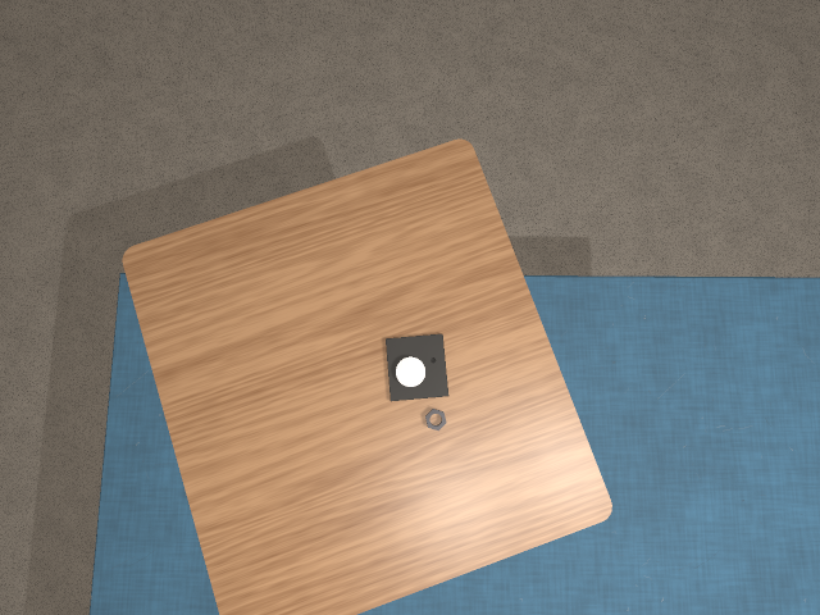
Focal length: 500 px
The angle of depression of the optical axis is 82 degrees.
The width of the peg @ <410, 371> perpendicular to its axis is 3.0 cm.
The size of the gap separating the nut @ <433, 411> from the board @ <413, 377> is 1.1 cm.
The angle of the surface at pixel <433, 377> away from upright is 90 degrees.
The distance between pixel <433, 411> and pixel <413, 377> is 4.1 cm.
